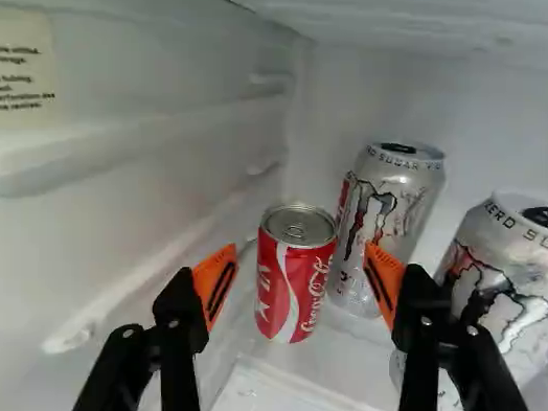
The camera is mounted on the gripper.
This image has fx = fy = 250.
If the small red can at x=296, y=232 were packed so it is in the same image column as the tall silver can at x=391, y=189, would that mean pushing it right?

yes

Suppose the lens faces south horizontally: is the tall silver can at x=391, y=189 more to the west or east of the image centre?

west

